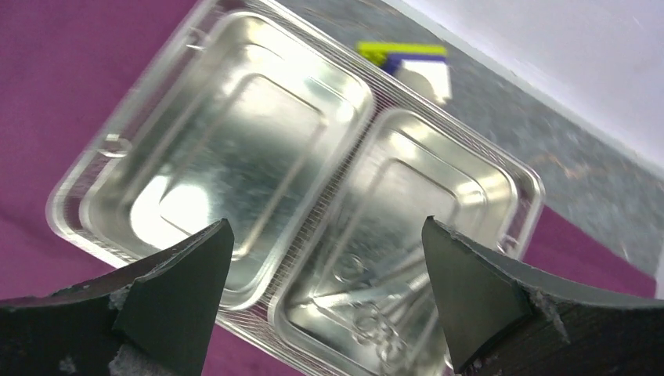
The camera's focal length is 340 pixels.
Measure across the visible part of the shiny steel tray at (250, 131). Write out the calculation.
Actual size ≈ 15.2 cm
Edge pixels: (154, 110), (309, 209)
Apparent size = sqrt((309 - 154)^2 + (209 - 110)^2) = 184 px
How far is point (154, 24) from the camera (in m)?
0.343
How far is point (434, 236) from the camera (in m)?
0.135
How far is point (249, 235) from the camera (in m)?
0.322
